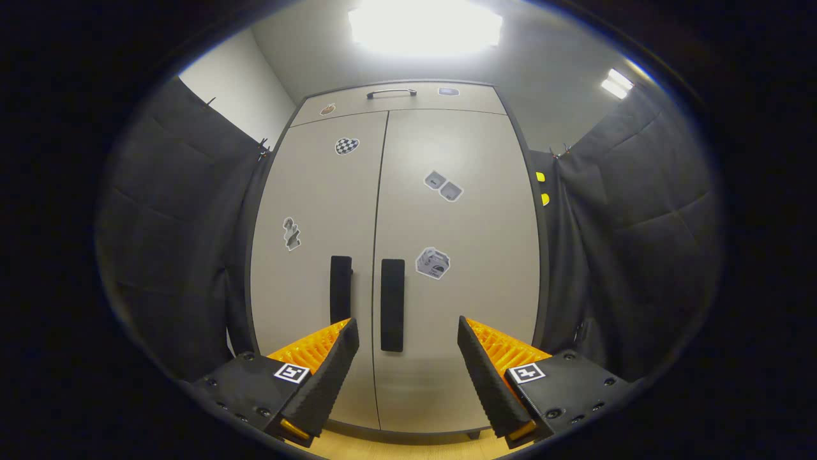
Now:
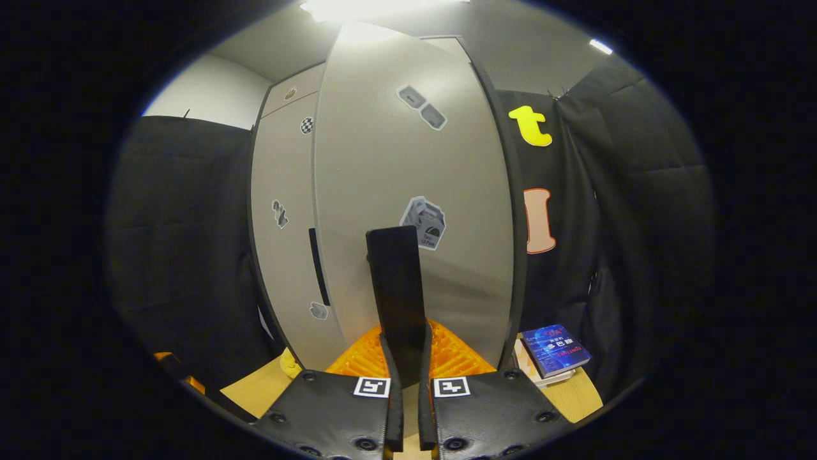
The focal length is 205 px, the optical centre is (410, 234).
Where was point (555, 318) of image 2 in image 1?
hidden
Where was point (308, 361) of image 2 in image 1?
hidden
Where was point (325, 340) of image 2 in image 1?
hidden
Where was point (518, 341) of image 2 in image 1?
hidden
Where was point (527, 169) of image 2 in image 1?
hidden
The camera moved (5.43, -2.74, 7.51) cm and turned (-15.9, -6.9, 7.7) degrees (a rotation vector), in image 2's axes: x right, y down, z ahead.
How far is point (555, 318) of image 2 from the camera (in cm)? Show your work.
In image 1: hidden, so can't triangulate
Depth ≈ 37.7 cm
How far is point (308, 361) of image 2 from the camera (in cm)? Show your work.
In image 1: hidden, so can't triangulate
Depth ≈ 17.9 cm
